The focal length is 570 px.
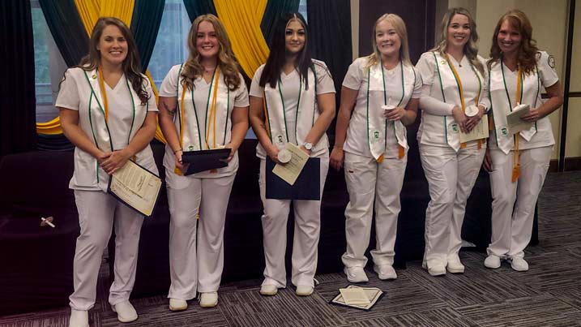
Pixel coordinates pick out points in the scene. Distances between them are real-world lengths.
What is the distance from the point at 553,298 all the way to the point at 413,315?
0.83 m

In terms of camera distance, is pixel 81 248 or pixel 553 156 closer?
pixel 81 248

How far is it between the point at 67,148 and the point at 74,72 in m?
1.97

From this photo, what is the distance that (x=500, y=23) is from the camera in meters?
3.34

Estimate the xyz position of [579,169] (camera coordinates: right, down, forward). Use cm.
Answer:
(351, 7, 695)

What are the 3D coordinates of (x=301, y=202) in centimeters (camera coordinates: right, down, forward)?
(6, 21, 311)

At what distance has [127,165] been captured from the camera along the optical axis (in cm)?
263

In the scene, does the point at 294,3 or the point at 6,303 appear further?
the point at 294,3

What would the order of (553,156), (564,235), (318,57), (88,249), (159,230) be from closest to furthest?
(88,249) < (159,230) < (564,235) < (318,57) < (553,156)

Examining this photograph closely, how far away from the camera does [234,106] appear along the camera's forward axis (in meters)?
2.94

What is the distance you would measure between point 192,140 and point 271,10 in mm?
2359

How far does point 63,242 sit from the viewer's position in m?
2.96

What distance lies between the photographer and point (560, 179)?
6359mm

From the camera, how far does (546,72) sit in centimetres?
342

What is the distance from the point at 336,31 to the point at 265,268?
2.69m

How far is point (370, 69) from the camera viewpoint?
315 centimetres

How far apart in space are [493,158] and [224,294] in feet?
5.85

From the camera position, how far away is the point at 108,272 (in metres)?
3.57

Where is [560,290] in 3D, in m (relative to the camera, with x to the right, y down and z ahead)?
(1.51, 0.71, 3.22)

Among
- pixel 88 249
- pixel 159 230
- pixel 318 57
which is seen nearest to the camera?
pixel 88 249

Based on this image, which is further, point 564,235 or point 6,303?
point 564,235

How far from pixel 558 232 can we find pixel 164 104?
316 cm

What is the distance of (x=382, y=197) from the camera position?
10.9 feet
